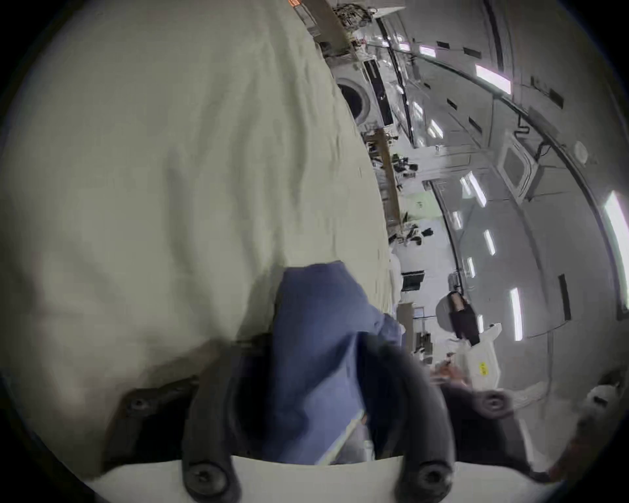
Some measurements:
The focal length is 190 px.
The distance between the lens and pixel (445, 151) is 17 feet.
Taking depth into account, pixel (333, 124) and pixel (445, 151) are 25 feet apart.
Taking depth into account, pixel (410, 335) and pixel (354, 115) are 12 feet apart.
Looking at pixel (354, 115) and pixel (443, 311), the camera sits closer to pixel (354, 115).
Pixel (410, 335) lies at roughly 10 feet from the camera.
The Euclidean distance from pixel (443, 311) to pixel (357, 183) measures 13 feet.
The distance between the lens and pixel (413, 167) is 13 feet.
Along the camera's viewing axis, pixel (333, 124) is 1 foot out.
